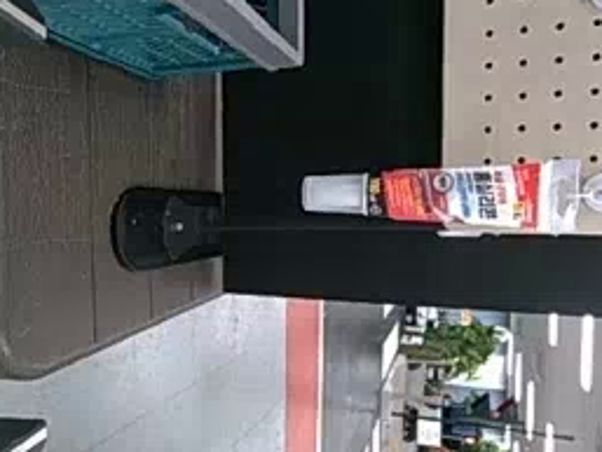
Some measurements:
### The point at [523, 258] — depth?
It's about 51 centimeters away.

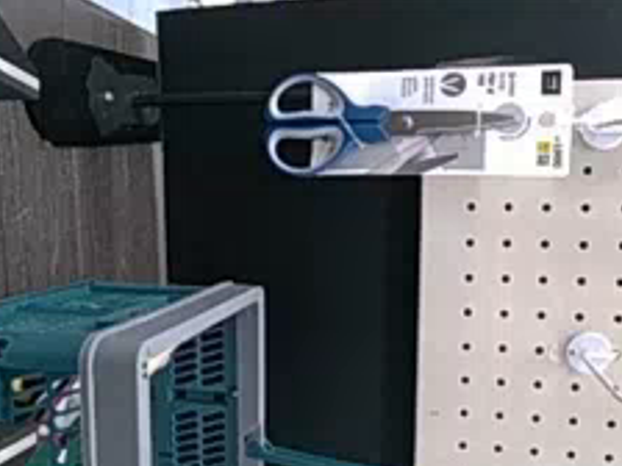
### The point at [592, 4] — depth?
It's about 48 centimeters away.

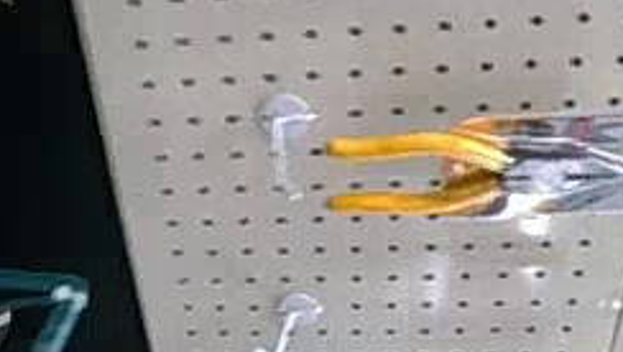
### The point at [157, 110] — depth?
It's about 39 centimeters away.

